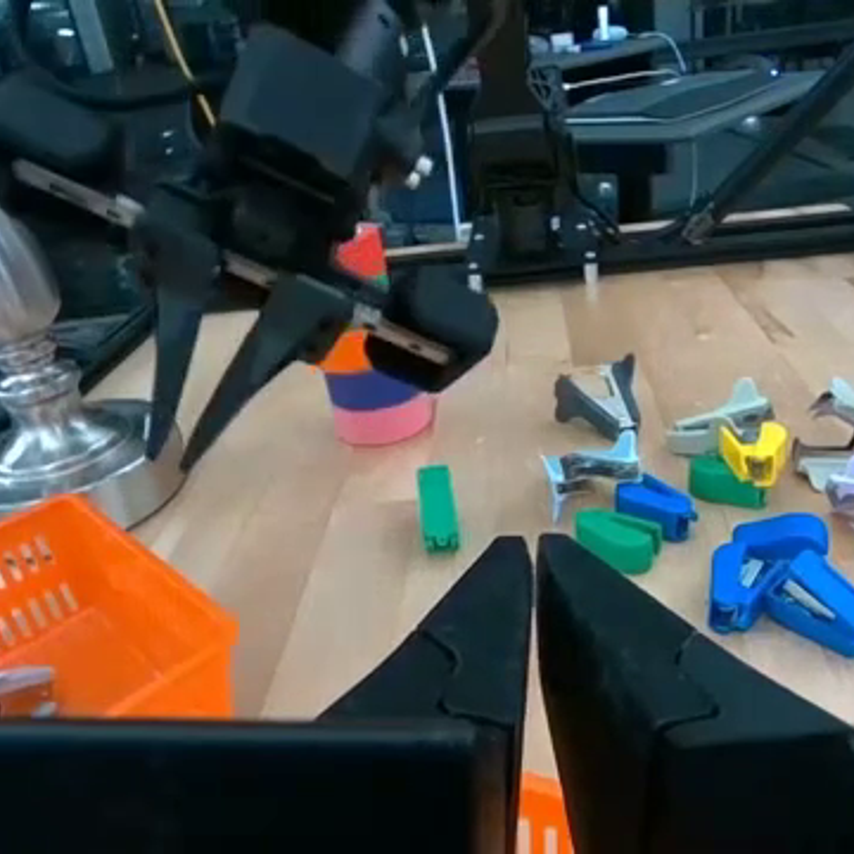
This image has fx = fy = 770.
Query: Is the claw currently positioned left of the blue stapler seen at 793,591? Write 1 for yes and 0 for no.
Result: 1
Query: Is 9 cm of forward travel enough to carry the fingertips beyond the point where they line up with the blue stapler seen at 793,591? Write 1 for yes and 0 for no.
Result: 0
